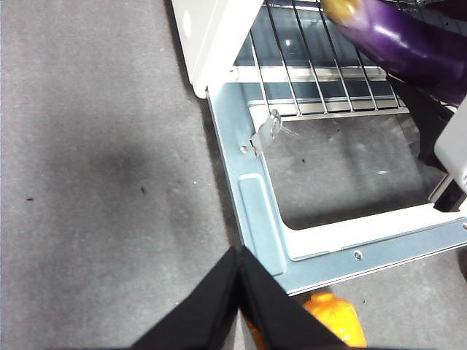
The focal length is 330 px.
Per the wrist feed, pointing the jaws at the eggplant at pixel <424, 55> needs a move up.
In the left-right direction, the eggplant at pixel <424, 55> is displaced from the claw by 12 centimeters to the right.
